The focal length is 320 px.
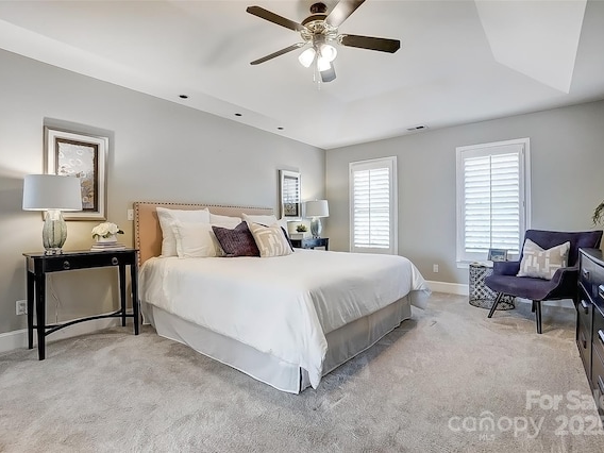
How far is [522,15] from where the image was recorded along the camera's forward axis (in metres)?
2.56

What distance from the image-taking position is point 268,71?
3.53 metres

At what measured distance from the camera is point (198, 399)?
1961 mm

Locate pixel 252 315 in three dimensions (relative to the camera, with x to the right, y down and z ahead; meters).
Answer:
(-0.33, 0.59, 2.14)

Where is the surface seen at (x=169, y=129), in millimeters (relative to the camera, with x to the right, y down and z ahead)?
(-1587, -1164, 3851)

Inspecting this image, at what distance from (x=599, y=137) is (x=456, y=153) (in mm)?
1527

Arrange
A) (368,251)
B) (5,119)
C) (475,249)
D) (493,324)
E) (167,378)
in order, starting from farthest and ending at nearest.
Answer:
1. (368,251)
2. (475,249)
3. (493,324)
4. (5,119)
5. (167,378)

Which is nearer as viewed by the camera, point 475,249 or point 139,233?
point 139,233

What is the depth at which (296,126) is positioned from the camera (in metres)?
4.81

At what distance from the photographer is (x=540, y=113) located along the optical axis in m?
4.20

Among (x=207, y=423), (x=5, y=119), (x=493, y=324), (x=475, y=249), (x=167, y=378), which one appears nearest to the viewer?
(x=207, y=423)

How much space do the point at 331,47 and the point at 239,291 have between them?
1930 millimetres

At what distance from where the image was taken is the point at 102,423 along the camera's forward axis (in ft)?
5.63

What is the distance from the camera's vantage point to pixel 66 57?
2848 mm

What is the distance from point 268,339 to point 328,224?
4284mm

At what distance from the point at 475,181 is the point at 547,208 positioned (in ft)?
2.94

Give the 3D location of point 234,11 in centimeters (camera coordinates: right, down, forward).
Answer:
(-53, -169, 254)

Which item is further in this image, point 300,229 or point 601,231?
point 300,229

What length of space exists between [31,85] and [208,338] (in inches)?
108

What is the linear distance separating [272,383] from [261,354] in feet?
0.64

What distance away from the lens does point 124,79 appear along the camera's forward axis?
3.28 meters

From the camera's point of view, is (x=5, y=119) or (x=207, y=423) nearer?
(x=207, y=423)

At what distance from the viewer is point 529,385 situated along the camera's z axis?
215cm
